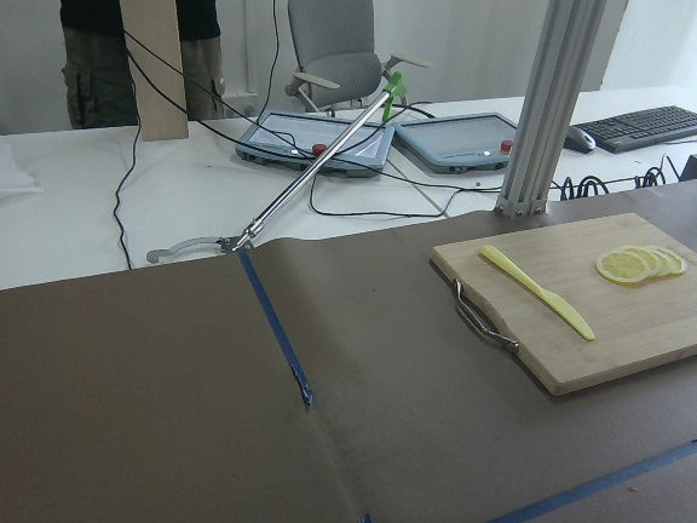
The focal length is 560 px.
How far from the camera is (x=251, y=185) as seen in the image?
40.85 inches

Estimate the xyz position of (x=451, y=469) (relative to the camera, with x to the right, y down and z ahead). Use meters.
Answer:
(0.082, 0.164, 0.443)

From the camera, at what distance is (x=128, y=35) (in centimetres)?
104.2

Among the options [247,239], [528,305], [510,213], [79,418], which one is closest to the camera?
[79,418]

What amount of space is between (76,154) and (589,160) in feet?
3.532

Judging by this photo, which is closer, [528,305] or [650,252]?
[528,305]

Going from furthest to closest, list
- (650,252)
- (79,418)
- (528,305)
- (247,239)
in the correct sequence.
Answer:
(247,239) > (650,252) > (528,305) > (79,418)

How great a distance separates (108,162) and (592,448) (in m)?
0.954

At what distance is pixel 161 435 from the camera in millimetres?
449

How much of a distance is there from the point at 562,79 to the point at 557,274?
23.4 centimetres

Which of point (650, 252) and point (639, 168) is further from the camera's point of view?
point (639, 168)

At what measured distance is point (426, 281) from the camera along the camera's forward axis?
2.126 ft

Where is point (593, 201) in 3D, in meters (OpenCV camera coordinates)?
(0.367, -0.090, 0.843)

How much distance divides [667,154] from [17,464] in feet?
4.627

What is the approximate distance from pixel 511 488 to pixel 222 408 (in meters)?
0.242

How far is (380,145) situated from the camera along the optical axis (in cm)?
115.8

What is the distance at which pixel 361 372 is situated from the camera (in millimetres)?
522

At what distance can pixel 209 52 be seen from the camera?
57.99 inches

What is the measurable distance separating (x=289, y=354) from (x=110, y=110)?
1.159m

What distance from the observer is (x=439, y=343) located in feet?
1.845

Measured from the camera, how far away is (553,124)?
71.0 centimetres

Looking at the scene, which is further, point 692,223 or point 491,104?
point 491,104

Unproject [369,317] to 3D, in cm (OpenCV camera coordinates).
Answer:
(2.2, 5.9, 58.8)
